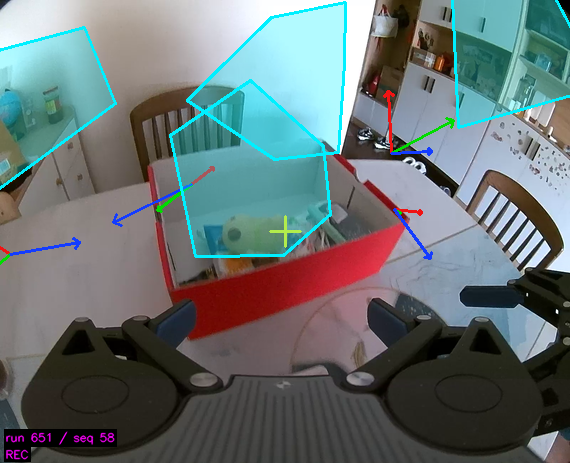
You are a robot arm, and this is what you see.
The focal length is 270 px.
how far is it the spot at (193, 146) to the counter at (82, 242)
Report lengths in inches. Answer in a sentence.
A straight line from the spot at (193, 146) to the counter at (82, 242) would be 31.0 inches long.

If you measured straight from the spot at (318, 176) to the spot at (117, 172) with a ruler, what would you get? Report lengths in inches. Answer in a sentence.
A string stretched from the spot at (318, 176) to the spot at (117, 172) would measure 38.1 inches.

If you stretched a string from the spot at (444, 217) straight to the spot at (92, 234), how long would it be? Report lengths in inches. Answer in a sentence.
The actual distance between the spot at (444, 217) and the spot at (92, 234) is close to 26.9 inches.

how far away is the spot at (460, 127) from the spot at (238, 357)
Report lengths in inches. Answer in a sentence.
The distance from the spot at (238, 357) to the spot at (460, 127) is 91.4 inches.

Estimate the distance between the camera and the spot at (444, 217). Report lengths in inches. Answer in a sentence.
The distance from the camera to the spot at (444, 217) is 20.0 inches.

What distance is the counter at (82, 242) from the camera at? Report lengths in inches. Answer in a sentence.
The camera depth at the counter at (82, 242) is 13.5 inches.

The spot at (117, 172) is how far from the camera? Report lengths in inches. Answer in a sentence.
Seen from the camera, the spot at (117, 172) lies at a depth of 39.1 inches.

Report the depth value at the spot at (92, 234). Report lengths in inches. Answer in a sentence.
The depth of the spot at (92, 234) is 14.1 inches.

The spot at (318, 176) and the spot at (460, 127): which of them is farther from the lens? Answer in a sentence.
Of the spot at (318, 176) and the spot at (460, 127), the camera is farther from the spot at (460, 127).

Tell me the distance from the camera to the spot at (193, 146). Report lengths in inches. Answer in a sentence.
The depth of the spot at (193, 146) is 40.5 inches.

